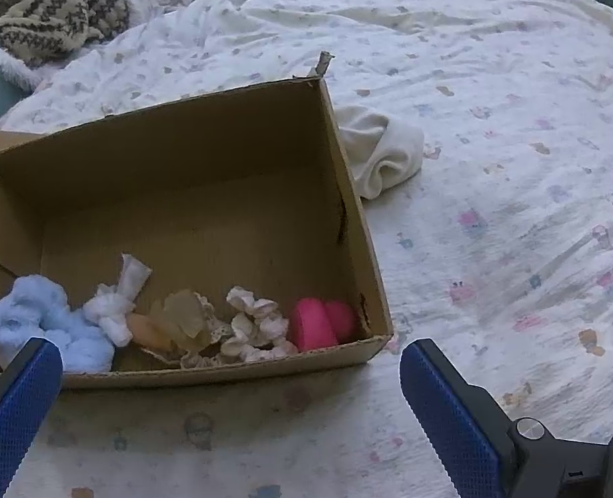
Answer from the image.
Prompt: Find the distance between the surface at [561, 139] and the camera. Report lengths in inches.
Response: 16.0 inches

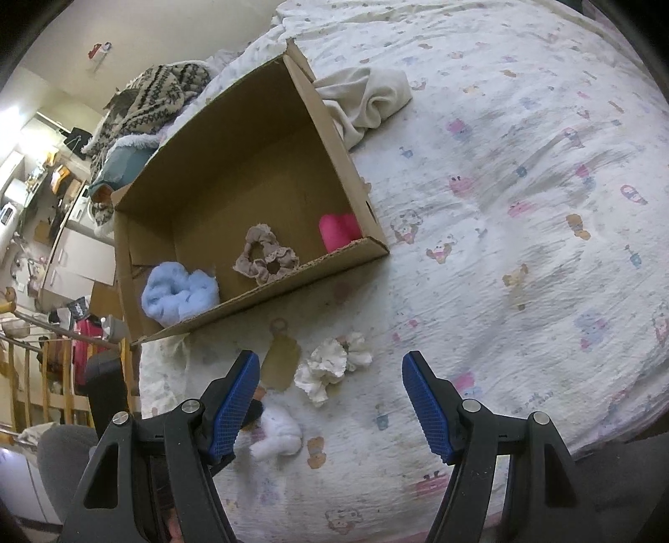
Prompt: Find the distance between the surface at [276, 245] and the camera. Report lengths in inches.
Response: 9.7 inches

